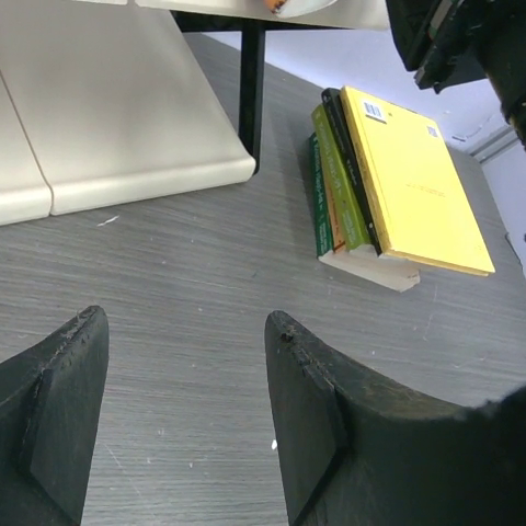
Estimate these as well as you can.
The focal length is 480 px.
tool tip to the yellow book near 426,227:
40.9cm
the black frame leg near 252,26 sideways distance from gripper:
right 6.3cm
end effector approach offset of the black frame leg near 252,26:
40.6cm
